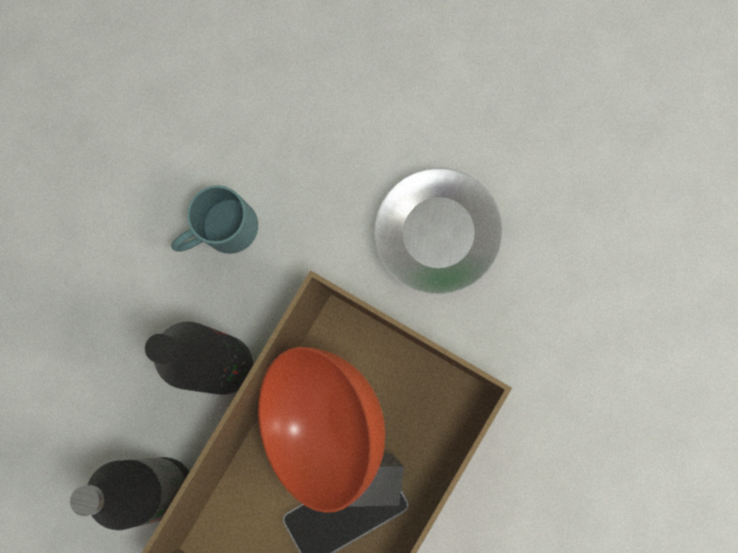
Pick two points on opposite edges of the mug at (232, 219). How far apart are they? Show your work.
Actual size ≈ 8.8 cm
Edges: (187, 218), (257, 220)
Size in the image = √((257 - 187)² + (220 - 218)²) = 70 px
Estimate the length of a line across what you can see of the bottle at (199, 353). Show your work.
Actual size ≈ 7.3 cm
Edges: (186, 389), (209, 327)
Size in the image = √((209 - 186)² + (389 - 327)²) = 66 px
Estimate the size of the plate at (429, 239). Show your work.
Actual size ≈ 15.9 cm
Edges: (392, 276), (483, 186)
Size in the image = √((483 - 392)² + (276 - 186)²) = 128 px
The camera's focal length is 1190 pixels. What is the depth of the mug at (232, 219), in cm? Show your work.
Distance = focal length · actual size / size in the image = 1190 · 8.8 / 70 = 149.6 cm
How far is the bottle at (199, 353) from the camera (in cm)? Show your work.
Distance = focal length · actual size / size in the image = 1190 · 7.3 / 66 = 131.6 cm
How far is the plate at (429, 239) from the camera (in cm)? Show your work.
Distance = focal length · actual size / size in the image = 1190 · 15.9 / 128 = 147.8 cm
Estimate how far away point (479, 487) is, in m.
1.461
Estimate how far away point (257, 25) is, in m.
1.565
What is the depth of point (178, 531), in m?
1.416
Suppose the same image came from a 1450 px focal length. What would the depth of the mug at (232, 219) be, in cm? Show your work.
Distance = focal length · actual size / size in the image = 1450 · 8.8 / 70 = 182.3 cm
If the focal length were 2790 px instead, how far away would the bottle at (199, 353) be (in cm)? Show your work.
Distance = focal length · actual size / size in the image = 2790 · 7.3 / 66 = 308.6 cm
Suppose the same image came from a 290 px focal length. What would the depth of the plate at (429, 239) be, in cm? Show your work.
Distance = focal length · actual size / size in the image = 290 · 15.9 / 128 = 36.0 cm
